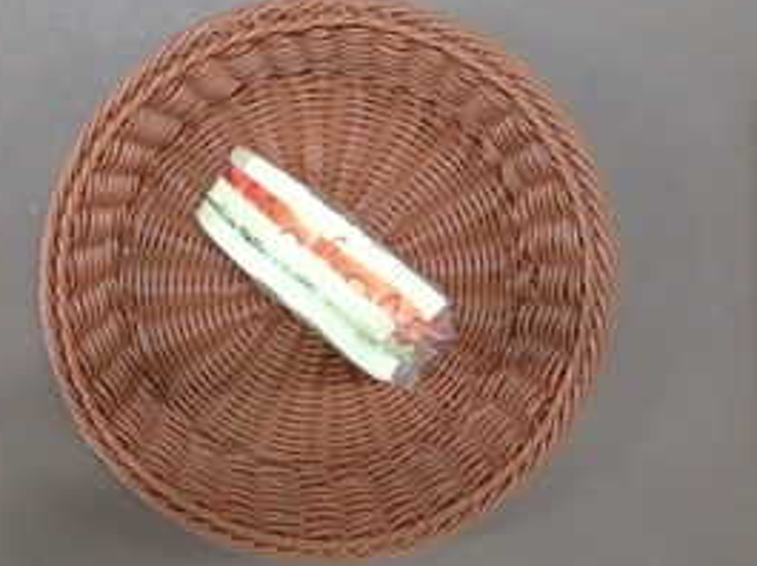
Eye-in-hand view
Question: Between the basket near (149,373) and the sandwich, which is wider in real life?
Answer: the basket

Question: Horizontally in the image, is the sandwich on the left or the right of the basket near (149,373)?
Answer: right

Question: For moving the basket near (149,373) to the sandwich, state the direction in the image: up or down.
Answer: up

